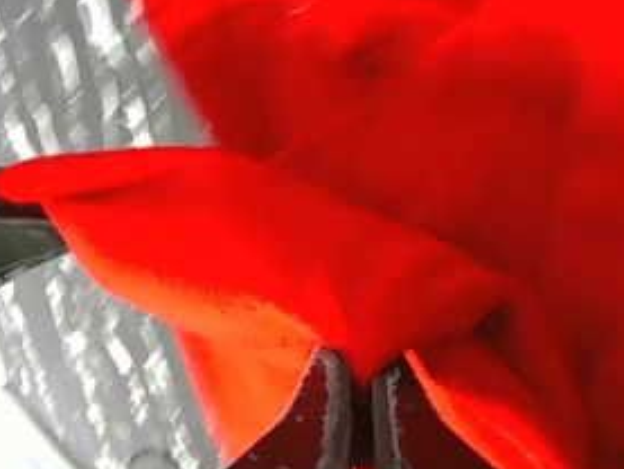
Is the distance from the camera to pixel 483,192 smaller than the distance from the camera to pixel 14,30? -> yes
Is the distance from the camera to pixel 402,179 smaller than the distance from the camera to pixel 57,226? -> yes
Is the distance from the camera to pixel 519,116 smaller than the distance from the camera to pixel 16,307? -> yes
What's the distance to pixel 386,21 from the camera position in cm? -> 22.8 centimeters
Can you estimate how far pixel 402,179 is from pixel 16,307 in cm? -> 57.9 centimeters
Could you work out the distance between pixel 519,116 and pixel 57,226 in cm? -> 13.5 centimeters
